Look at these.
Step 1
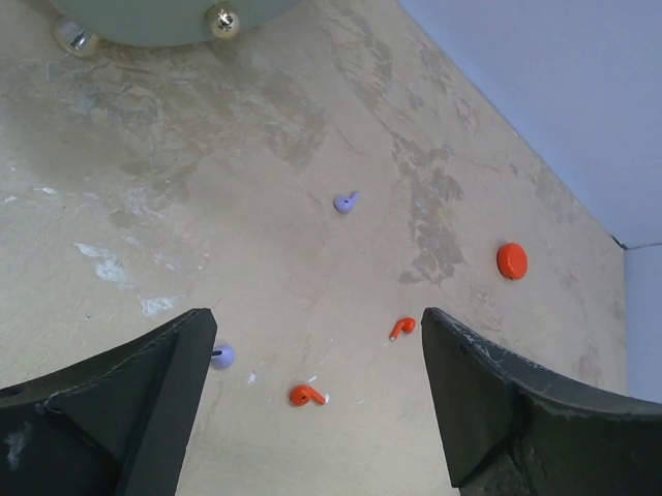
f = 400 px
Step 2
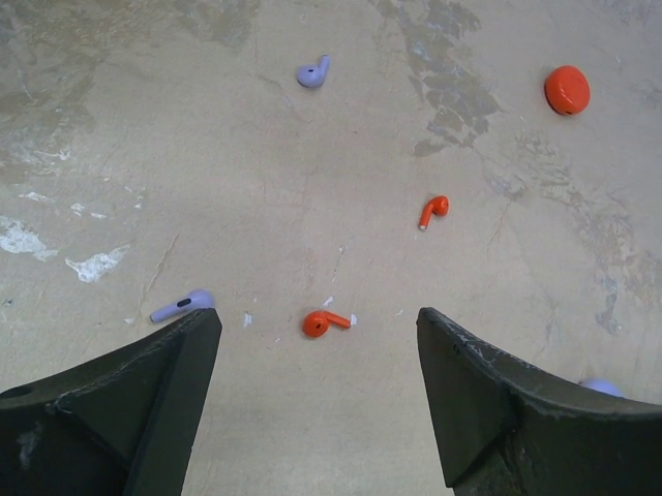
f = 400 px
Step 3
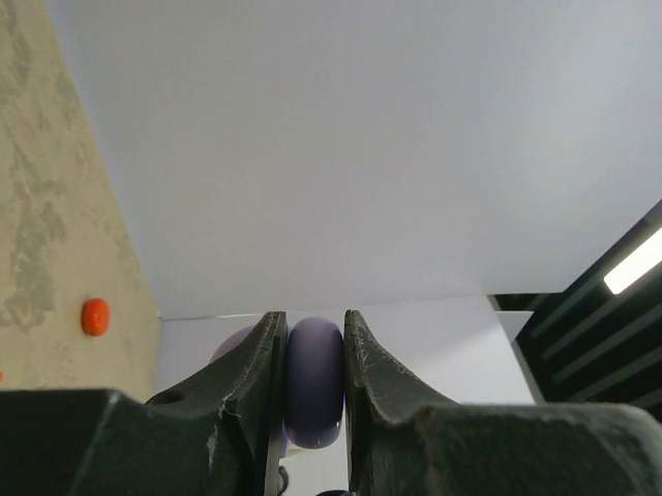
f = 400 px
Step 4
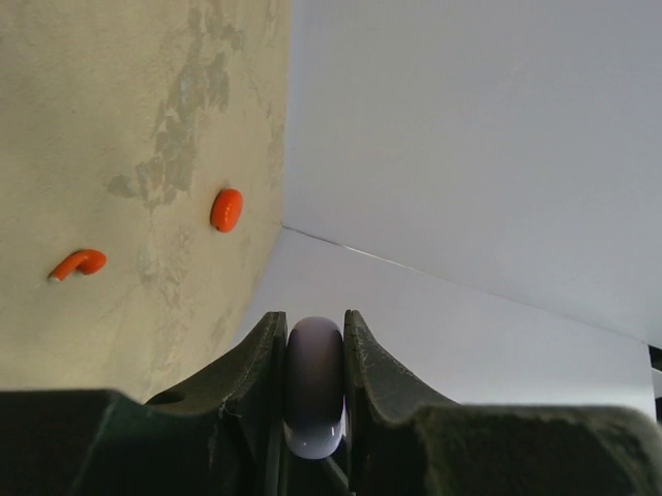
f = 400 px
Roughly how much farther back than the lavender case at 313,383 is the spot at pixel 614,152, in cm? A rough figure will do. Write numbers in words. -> forty-four centimetres
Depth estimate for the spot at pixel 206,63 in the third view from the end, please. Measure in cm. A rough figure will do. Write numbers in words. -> twenty-six centimetres
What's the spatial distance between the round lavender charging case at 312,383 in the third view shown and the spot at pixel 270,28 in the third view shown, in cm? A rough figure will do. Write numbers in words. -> fifty-four centimetres
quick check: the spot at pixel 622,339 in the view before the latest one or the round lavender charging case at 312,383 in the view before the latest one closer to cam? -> the round lavender charging case at 312,383 in the view before the latest one
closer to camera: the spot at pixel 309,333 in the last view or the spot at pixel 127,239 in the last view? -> the spot at pixel 309,333 in the last view
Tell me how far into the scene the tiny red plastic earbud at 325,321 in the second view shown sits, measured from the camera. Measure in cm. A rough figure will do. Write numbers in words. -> twenty-five centimetres
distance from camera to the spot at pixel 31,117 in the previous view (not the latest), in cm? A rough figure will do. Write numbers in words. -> forty centimetres
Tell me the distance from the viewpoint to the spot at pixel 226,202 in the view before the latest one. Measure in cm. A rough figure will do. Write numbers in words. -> seventy-five centimetres
